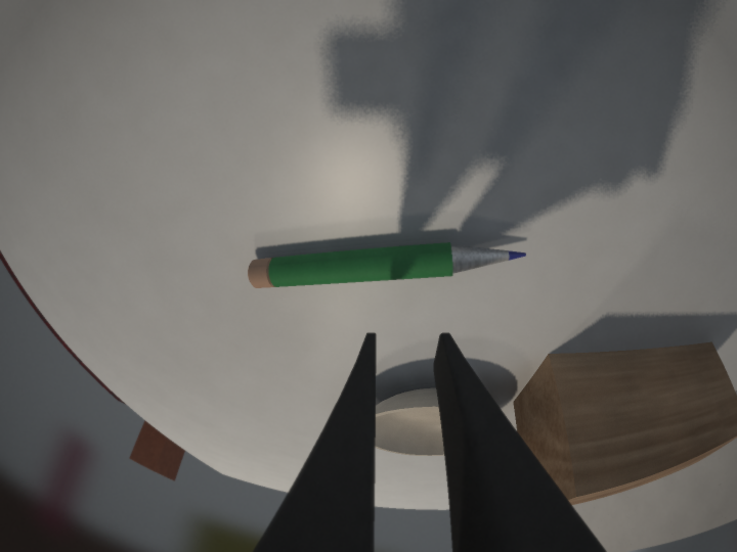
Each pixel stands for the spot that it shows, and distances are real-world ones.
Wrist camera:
The straight-line distance between the point at x=242, y=351 and the point at x=326, y=213 is 0.12 m.
The camera sees the point at x=354, y=53 at a depth of 0.07 m.
From the viewpoint of this photo, the marker located at x=373, y=265 is 0.10 m away.
Looking through the camera, the block located at x=625, y=416 is about 0.11 m away.
